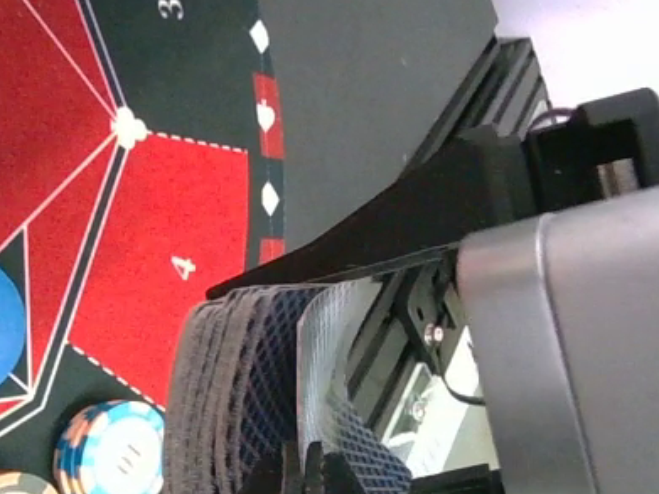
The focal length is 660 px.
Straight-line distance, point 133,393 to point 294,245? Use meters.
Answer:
0.124 meters.
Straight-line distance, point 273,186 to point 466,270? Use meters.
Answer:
0.272 meters.
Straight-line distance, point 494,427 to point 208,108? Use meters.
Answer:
0.259 meters.
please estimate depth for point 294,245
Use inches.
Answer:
13.7 inches.
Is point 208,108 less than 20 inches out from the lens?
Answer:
Yes.
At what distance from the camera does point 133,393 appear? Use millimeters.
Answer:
255 millimeters.
